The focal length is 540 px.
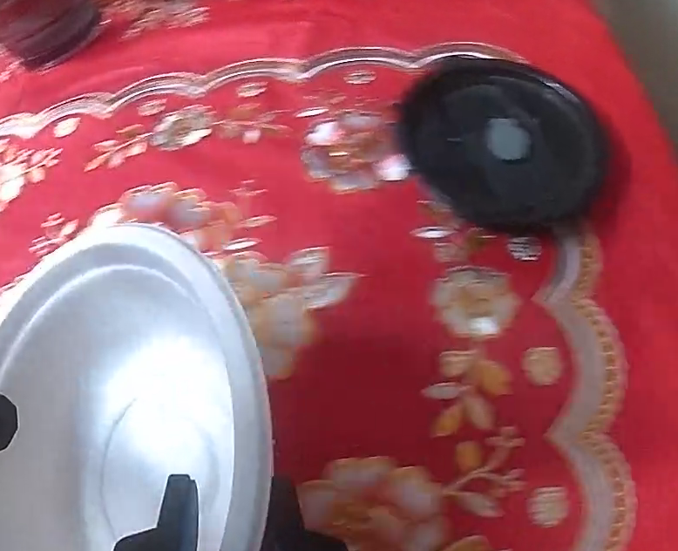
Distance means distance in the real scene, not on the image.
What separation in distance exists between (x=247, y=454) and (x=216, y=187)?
0.151m

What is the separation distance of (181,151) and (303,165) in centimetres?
5.9

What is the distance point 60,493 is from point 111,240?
82 mm

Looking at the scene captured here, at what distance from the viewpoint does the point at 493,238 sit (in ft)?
0.632

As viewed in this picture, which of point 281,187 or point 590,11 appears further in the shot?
point 590,11

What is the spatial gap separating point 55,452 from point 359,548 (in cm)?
10.1

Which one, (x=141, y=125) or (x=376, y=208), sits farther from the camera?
(x=141, y=125)

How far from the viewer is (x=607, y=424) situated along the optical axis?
156mm

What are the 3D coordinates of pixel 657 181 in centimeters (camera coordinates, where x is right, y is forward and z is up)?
(13.6, 19.7, 4.3)

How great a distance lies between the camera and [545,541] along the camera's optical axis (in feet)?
0.467

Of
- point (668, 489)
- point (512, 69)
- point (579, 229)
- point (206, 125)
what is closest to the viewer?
point (668, 489)

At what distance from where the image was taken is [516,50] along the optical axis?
9.42 inches

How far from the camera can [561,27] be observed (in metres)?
0.246

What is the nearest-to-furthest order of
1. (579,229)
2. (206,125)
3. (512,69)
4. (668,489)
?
(668,489) < (579,229) < (512,69) < (206,125)

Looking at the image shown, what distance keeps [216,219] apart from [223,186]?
0.017m

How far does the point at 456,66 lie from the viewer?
0.716 ft

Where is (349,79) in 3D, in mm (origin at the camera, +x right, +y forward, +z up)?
(8, 242, 92)

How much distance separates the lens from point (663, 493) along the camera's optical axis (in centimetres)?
14.3

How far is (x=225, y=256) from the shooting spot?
8.06 inches

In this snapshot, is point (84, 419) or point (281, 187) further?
point (281, 187)

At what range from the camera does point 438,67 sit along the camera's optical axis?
0.219 metres

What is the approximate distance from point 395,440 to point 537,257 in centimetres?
8.3

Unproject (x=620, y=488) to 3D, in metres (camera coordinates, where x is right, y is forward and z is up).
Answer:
(0.094, 0.146, -0.063)
